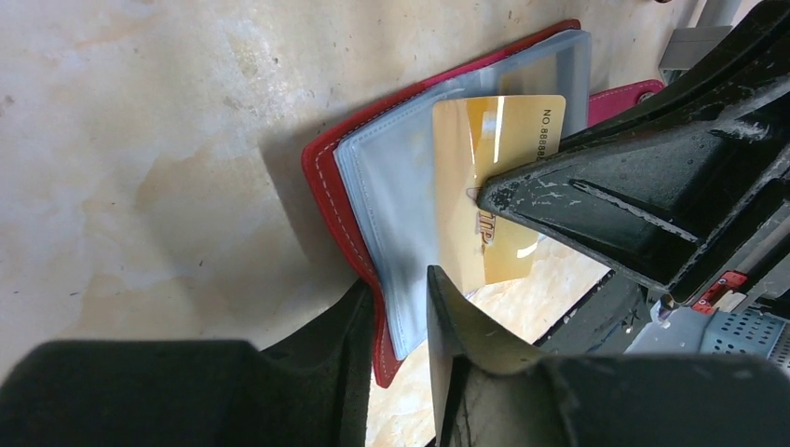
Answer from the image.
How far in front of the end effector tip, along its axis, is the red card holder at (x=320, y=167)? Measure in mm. 8mm.
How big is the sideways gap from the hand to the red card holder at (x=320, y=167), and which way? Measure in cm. 2.4cm left.
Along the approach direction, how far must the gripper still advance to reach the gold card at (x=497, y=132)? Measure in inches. 1.8in.
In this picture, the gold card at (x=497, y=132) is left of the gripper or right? Right.
